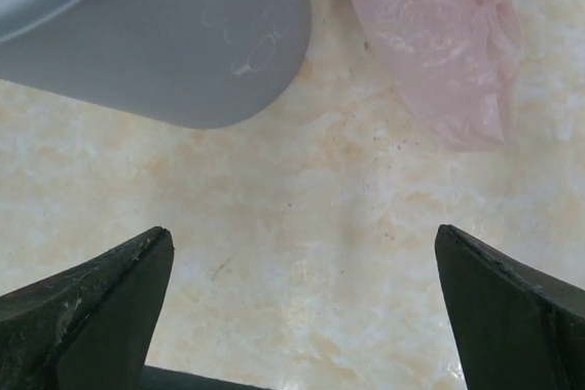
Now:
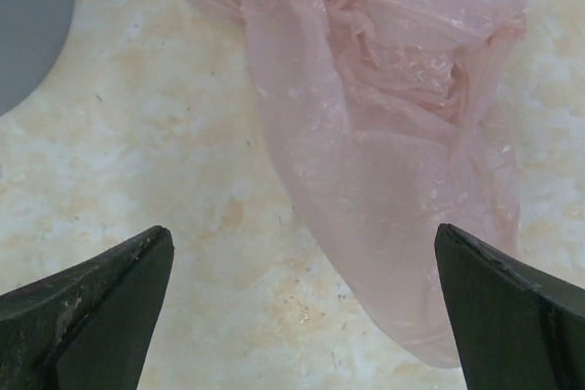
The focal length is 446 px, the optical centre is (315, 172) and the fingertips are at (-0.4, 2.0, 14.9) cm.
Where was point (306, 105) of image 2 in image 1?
out of view
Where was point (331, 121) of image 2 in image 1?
out of view
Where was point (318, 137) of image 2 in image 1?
out of view
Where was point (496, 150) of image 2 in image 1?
[506, 37]
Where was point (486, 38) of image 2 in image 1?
out of view
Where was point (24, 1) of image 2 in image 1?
out of view
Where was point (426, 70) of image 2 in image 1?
out of view
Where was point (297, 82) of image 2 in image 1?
out of view
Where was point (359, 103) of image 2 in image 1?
out of view
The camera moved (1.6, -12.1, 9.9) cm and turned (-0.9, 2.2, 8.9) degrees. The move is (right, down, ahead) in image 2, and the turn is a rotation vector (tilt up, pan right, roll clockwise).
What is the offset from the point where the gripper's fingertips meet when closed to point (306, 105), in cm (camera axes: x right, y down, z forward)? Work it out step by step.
Same point in image 1: out of view, so can't triangulate
Depth by eye ≈ 21.3 cm
Right of the camera = (x − centre x) × depth / focal length = (306 − 315) × 21.3 / 446 = -0.4 cm
Down from the camera = (y − centre y) × depth / focal length = (105 − 172) × 21.3 / 446 = -3.2 cm
From the fingertips = (right, down, depth) − fingertips = (-0.4, -3.2, 21.3) − (-0.4, 2.0, 14.9) = (0.0, -5.2, 6.4) cm
Between the fingers? no
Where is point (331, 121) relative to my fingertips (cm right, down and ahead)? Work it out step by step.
Same point in image 1: out of view, so can't triangulate
Depth by eye ≈ 21.1 cm
Right of the camera = (x − centre x) × depth / focal length = (331 − 315) × 21.1 / 446 = 0.8 cm
Down from the camera = (y − centre y) × depth / focal length = (121 − 172) × 21.1 / 446 = -2.4 cm
From the fingertips = (right, down, depth) − fingertips = (0.8, -2.4, 21.1) − (-0.4, 2.0, 14.9) = (1.2, -4.4, 6.2) cm
Between the fingers? no
